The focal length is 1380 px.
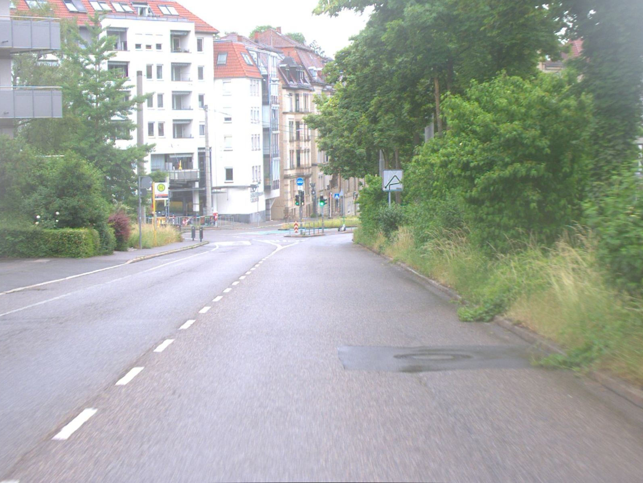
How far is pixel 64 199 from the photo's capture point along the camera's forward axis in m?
52.1

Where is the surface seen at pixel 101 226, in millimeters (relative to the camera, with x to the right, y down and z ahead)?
(-8309, -565, 52068)

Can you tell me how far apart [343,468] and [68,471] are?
163cm

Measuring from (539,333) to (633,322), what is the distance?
7.40 ft

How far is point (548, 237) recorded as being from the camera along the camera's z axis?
75.0 ft

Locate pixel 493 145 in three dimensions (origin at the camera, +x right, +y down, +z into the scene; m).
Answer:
(2.80, -1.54, 22.42)

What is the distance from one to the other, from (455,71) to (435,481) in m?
31.5

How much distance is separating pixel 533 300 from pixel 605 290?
318 centimetres

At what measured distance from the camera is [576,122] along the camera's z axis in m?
22.1

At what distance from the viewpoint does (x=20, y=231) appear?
50465 millimetres

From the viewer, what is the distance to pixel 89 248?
5053 centimetres

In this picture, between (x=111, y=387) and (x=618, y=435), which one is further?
(x=111, y=387)

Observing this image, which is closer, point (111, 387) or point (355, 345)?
point (111, 387)

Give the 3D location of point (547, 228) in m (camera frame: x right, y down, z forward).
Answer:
(3.74, -0.22, 22.78)

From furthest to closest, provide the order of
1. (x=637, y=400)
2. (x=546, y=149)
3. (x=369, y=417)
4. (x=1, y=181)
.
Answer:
(x=1, y=181) → (x=546, y=149) → (x=637, y=400) → (x=369, y=417)

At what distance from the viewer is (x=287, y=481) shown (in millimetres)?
7813

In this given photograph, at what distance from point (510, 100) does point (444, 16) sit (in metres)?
2.67

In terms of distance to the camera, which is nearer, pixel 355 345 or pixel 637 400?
pixel 637 400

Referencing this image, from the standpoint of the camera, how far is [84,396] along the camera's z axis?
11515mm

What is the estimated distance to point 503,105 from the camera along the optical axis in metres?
24.3

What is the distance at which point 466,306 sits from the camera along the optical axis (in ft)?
72.6

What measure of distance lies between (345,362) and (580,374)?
8.55 feet

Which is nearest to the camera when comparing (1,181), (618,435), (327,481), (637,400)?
(327,481)
